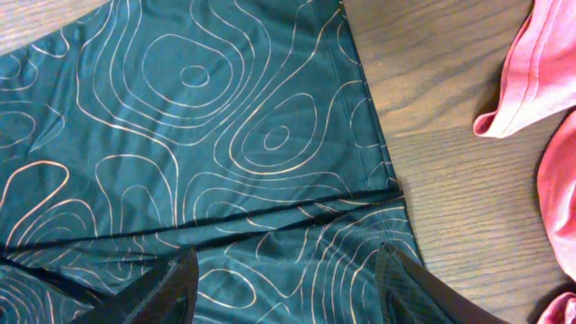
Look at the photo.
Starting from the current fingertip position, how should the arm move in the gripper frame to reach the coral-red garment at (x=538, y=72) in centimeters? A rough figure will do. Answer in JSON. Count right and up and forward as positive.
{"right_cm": 18, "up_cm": 4, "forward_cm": 14}

